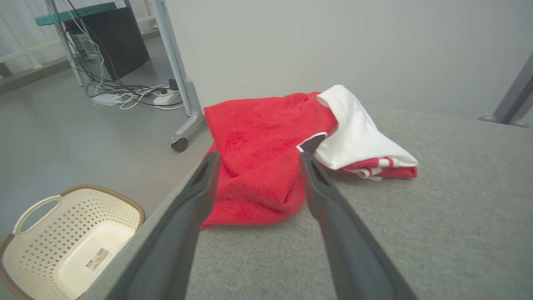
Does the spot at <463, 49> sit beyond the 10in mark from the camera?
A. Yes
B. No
A
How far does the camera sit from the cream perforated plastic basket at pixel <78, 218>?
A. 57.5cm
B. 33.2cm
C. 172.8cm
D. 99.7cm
A
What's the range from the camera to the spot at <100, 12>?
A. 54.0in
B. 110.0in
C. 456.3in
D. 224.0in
A
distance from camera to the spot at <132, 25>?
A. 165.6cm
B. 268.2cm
A
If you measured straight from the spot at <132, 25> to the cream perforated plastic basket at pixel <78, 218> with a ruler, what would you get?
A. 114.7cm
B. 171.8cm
B
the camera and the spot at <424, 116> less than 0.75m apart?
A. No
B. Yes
B
